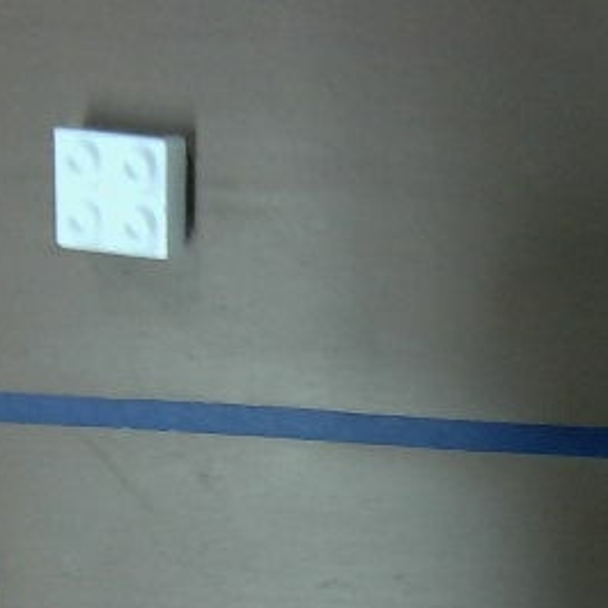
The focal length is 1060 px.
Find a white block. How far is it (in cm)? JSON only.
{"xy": [120, 182], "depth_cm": 30.4}
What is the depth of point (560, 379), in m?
0.330
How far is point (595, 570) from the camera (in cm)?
34.8
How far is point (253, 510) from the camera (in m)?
0.350
